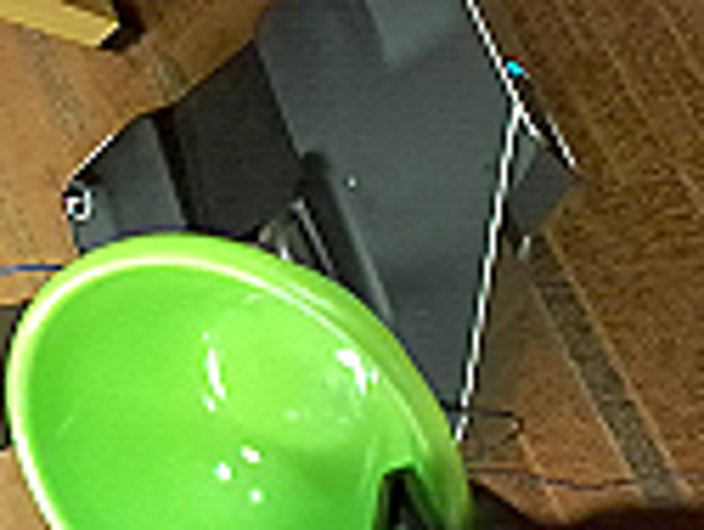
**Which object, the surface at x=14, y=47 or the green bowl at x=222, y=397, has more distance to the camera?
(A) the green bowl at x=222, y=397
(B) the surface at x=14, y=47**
B

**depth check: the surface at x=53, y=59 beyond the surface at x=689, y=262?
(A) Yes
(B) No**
A

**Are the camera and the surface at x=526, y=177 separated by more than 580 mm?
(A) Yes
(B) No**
B

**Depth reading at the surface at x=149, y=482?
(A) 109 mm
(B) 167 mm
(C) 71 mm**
B

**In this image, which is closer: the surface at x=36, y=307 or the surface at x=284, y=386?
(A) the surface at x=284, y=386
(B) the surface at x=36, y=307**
B

